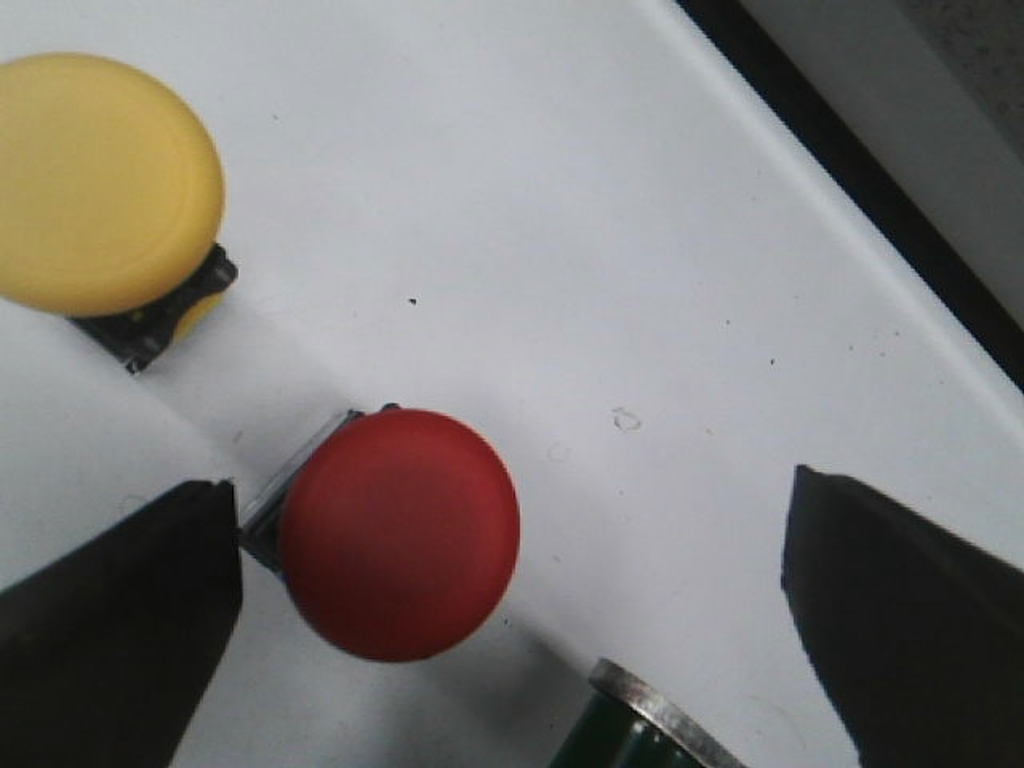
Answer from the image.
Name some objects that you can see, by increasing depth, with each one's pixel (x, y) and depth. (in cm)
yellow push button: [112, 188]; 11.4 cm
red push button: [399, 535]; 12.2 cm
dark green cylinder: [626, 724]; 14.1 cm

